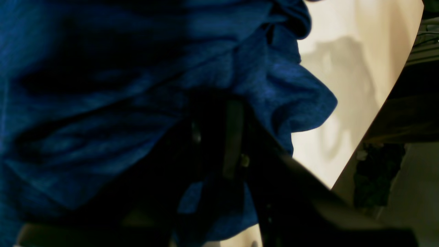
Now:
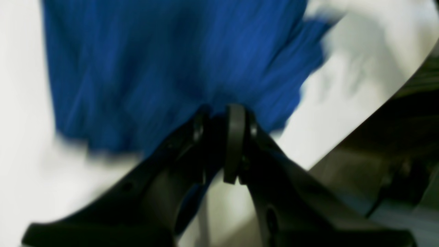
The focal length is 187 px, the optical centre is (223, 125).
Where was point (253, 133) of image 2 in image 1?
on the gripper
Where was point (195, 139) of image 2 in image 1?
on the gripper
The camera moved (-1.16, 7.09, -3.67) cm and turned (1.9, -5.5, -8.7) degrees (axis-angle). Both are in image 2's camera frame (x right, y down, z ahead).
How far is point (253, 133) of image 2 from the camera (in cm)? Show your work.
Same point in image 1: it moves with the camera, so can't triangulate
Depth by eye: about 9.1 cm
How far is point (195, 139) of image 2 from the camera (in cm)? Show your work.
Same point in image 1: it moves with the camera, so can't triangulate
Depth by eye: about 8.9 cm
